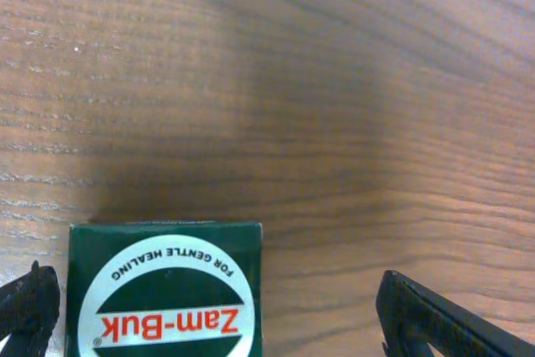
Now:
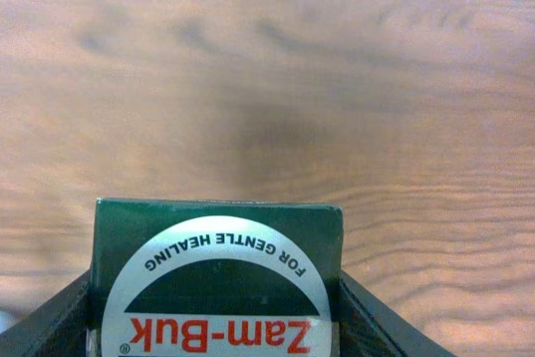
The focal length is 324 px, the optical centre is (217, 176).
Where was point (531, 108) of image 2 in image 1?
out of view
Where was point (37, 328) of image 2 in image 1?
on the gripper
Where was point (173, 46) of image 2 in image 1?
out of view
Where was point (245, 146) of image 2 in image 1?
[207, 83]
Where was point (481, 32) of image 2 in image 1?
out of view
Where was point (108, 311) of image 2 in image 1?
moved
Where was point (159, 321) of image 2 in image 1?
moved
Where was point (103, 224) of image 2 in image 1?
on the gripper
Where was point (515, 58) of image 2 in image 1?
out of view
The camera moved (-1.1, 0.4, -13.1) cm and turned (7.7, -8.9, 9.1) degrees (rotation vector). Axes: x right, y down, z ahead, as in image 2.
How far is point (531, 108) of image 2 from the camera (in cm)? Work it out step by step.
Match in image 1: out of view, so can't triangulate
Depth ≈ 30.1 cm
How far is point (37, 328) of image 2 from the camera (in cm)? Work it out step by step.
Match in image 1: it moves with the camera, so can't triangulate
Depth ≈ 6.2 cm
